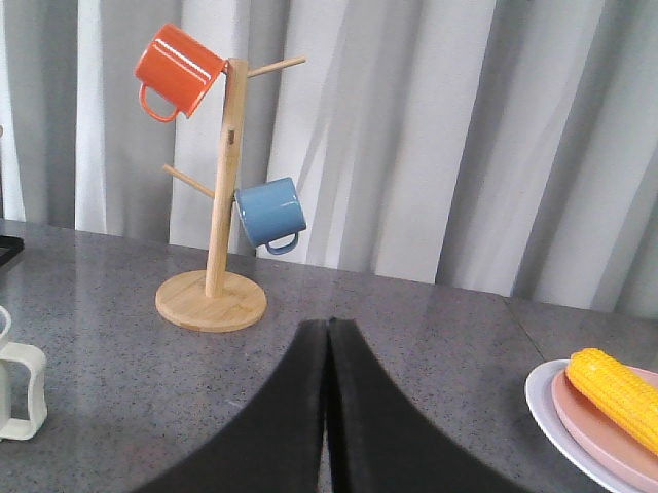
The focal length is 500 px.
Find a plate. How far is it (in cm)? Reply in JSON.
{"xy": [540, 379], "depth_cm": 52.7}
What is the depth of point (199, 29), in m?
0.643
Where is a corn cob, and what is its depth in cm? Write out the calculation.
Position in the image: (627, 400)
Edges: (606, 414), (637, 376)
Apparent size = sqrt((637 - 606)^2 + (414 - 376)^2) = 49 px
Physical size ≈ 4.7 cm
Depth = focal length * physical size / apparent size = 500 * 4.7 / 49 = 48.0 cm
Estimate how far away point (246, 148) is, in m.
0.726
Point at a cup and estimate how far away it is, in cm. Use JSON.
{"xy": [177, 66], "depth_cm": 48.4}
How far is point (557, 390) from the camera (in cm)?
50.7
